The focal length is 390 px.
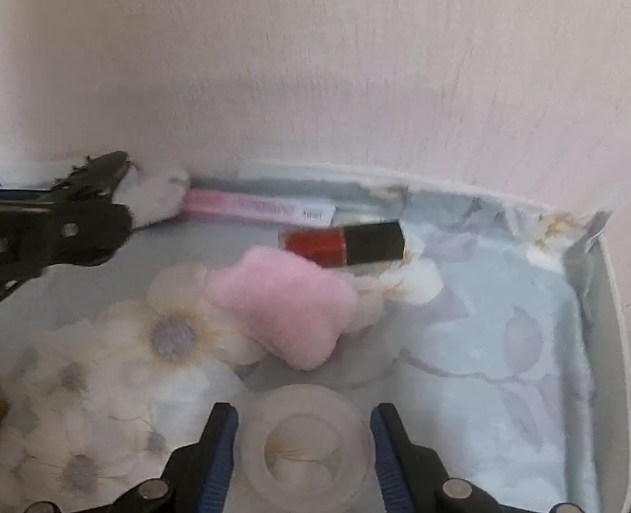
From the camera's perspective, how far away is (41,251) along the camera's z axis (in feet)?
0.393

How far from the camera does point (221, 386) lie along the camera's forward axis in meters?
0.199

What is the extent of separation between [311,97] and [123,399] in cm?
22.4

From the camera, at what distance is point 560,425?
16.4cm

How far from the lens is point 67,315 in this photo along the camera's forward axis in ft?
0.794

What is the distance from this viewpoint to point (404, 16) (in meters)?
0.187

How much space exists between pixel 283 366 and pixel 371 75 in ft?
0.598

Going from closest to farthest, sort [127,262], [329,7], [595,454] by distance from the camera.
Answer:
[595,454], [329,7], [127,262]

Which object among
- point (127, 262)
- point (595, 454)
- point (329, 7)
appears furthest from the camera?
point (127, 262)

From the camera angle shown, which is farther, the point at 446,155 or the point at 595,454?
the point at 446,155

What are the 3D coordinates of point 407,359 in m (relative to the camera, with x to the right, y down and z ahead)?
(0.050, 0.055, 0.202)

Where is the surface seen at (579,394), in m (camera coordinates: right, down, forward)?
(0.148, 0.070, 0.169)

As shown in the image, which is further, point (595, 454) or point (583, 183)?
point (583, 183)

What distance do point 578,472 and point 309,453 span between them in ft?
0.490

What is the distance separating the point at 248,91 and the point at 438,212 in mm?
155

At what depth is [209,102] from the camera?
26.3 centimetres

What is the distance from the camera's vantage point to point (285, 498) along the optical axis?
100mm

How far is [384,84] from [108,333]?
239 millimetres

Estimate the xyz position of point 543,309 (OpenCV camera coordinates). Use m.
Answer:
(0.145, 0.029, 0.214)

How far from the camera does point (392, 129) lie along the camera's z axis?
245 millimetres

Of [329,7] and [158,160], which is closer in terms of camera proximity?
[329,7]

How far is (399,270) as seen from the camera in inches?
9.51

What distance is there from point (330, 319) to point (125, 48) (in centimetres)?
24.2
